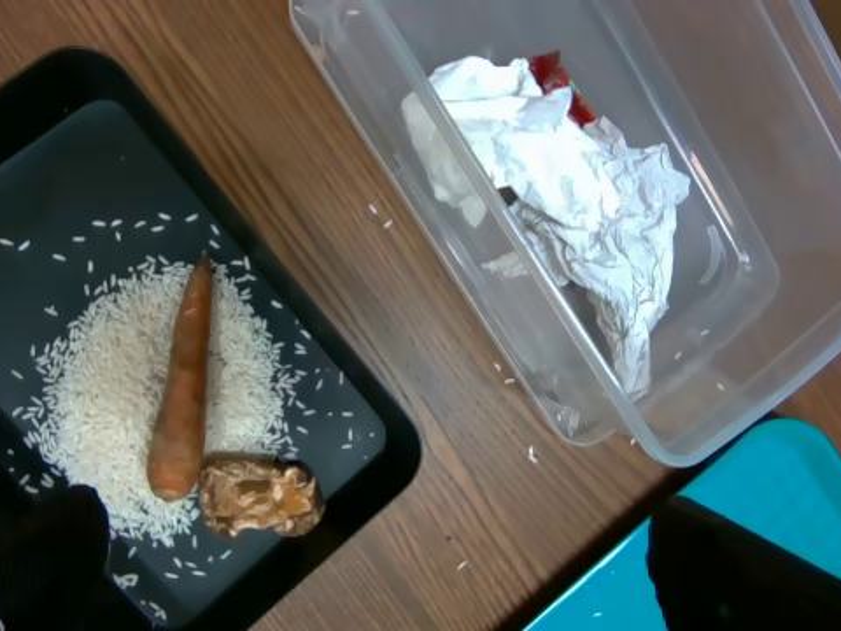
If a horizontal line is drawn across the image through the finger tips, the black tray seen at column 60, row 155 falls above it.
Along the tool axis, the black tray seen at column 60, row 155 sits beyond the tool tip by 23.0 cm.
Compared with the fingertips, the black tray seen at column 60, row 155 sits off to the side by 16.7 cm to the left.
